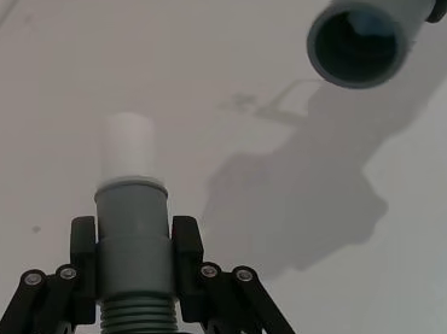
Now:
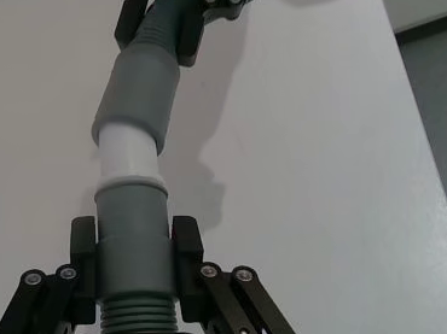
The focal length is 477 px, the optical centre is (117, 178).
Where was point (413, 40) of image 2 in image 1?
out of view
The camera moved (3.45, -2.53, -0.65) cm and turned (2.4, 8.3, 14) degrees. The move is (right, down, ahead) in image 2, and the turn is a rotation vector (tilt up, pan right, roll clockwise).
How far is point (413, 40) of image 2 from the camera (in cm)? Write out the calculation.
In image 1: out of view, so can't triangulate
Estimated depth: about 115.4 cm
